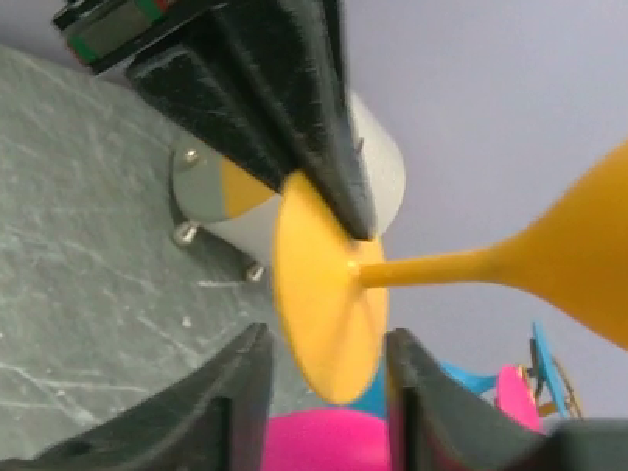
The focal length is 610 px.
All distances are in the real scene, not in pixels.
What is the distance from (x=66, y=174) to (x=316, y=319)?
0.538m

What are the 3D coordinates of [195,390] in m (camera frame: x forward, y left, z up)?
(0.102, 0.020, -0.026)

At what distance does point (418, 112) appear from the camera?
2.781ft

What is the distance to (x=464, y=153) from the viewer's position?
0.817m

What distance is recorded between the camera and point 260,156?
0.571 feet

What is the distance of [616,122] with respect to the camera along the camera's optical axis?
28.66 inches

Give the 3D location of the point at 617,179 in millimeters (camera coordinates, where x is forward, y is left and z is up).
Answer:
(135, -69, 13)

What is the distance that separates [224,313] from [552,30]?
1.779ft

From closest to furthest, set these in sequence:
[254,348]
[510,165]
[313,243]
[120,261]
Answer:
1. [254,348]
2. [313,243]
3. [120,261]
4. [510,165]

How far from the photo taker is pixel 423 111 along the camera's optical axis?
2.773 feet

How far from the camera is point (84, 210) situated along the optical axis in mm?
632

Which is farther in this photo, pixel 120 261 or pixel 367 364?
pixel 120 261

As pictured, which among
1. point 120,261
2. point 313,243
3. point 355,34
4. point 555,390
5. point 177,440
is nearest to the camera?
point 177,440

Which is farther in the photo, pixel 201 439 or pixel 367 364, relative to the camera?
pixel 367 364

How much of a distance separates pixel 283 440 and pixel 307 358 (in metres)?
0.199

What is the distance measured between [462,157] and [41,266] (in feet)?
1.744

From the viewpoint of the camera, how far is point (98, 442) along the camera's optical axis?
0.264 ft

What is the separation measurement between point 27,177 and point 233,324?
283mm

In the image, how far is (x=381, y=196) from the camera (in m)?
0.719

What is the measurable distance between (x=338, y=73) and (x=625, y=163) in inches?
3.27

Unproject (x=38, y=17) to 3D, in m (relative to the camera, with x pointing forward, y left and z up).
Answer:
(0.683, 0.296, 0.233)

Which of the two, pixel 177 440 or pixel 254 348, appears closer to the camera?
pixel 177 440

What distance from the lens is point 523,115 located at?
781 millimetres
